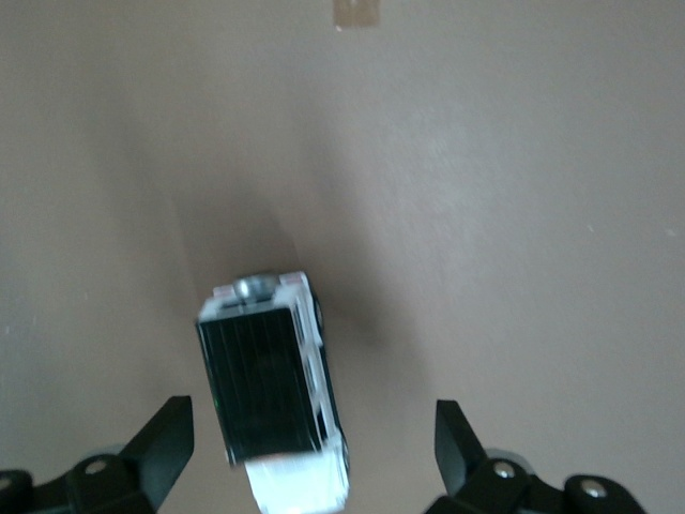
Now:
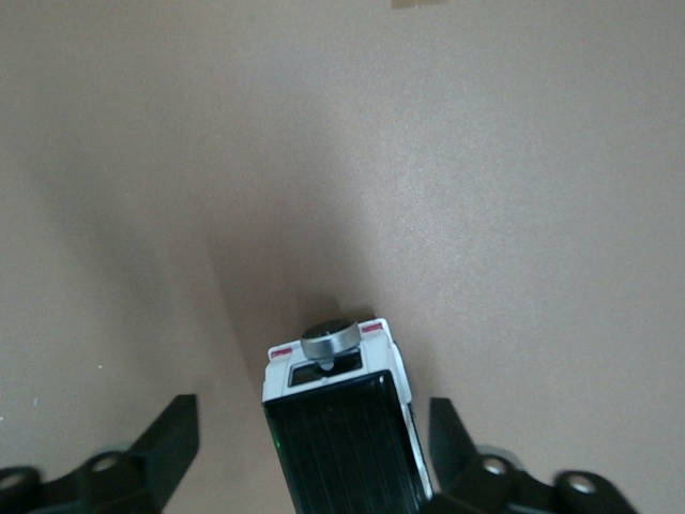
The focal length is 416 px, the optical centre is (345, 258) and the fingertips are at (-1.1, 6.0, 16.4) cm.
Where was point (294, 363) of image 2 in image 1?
[226, 299]
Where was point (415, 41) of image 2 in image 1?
[366, 51]
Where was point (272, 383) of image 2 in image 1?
[207, 312]
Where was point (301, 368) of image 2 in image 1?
[229, 303]
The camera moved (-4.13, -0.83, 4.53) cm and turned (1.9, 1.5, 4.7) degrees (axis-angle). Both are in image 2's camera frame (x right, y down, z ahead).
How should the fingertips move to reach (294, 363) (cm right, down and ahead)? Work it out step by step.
Match in image 1: (226, 299)
Lens distortion: small
Corrected for the turn = (226, 299) rotated by (-1.9, -1.5, -4.7) degrees = (218, 324)
Shift in x = 218 - 294 = -76 px
Pixels from centre = 218 - 345 = -127 px
Depth = (focal length * move right - pixels from centre * move ahead) / shift = (416 * (-4.13) - (-127) * 4.53) / (-76) = (-1718.08 - (-575.31)) / (-76) = -1142.77 / (-76) = 15.0 cm
Right of the camera = (x - centre x) * depth / focal length = (294 - 345) * 15.0 / 416 = -1.8 cm
Down from the camera = (y - centre y) * depth / focal length = (363 - 258) * 15.0 / 416 = 3.8 cm
Offset = (right, down, depth) - fingertips = (-1.8, 3.8, 15.0) - (-1.1, 6.0, 16.4) = (-0.7, -2.2, -1.4) cm
Between the fingers? no
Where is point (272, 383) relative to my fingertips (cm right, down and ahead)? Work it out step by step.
Match in image 1: (207, 312)
Lens distortion: small
Corrected for the turn = (207, 312) rotated by (-1.9, -1.5, -4.7) degrees = (200, 338)
Shift in x = 200 - 272 = -72 px
Pixels from centre = 200 - 345 = -145 px
Depth = (focal length * move right - pixels from centre * move ahead) / shift = (416 * (-4.13) - (-145) * 4.53) / (-72) = (-1718.08 - (-656.85)) / (-72) = -1061.23 / (-72) = 14.7 cm
Right of the camera = (x - centre x) * depth / focal length = (272 - 345) * 14.7 / 416 = -2.6 cm
Down from the camera = (y - centre y) * depth / focal length = (383 - 258) * 14.7 / 416 = 4.4 cm
Offset = (right, down, depth) - fingertips = (-2.6, 4.4, 14.7) - (-1.1, 6.0, 16.4) = (-1.5, -1.6, -1.7) cm
Between the fingers? maybe
